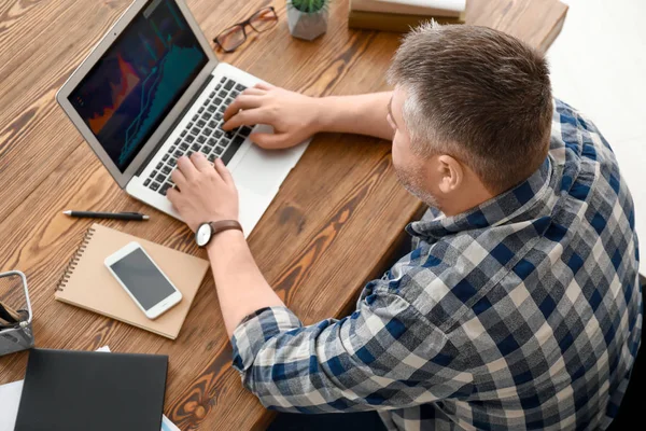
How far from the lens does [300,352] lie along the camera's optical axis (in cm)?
111

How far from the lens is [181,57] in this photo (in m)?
1.40

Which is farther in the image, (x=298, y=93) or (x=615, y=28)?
(x=615, y=28)

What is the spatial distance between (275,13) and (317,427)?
1.04 metres

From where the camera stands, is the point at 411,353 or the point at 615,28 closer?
the point at 411,353

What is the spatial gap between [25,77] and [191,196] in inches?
19.0

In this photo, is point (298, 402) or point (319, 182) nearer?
point (298, 402)

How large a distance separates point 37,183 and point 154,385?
0.49 meters

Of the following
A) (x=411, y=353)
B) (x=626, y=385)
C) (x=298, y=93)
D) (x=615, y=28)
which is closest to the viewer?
(x=411, y=353)

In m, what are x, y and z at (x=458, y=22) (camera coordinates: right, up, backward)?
(0.31, 0.44, -1.54)

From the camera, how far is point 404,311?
40.5 inches

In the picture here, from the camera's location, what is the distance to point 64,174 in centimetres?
136

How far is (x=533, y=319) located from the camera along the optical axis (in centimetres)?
103

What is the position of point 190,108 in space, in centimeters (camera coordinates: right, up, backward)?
(-28, 23, -144)

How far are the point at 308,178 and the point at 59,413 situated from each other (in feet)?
2.07

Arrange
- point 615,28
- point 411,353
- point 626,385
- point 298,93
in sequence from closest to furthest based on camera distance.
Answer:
1. point 411,353
2. point 626,385
3. point 298,93
4. point 615,28

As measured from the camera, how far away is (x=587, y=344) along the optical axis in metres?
1.08

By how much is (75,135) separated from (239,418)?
679 mm

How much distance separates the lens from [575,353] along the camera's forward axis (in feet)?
3.51

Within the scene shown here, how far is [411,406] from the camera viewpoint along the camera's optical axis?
4.11 feet

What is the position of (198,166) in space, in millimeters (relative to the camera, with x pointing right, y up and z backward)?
(-250, 98, -1358)

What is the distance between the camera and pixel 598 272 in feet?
3.56

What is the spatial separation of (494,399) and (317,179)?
1.81 feet
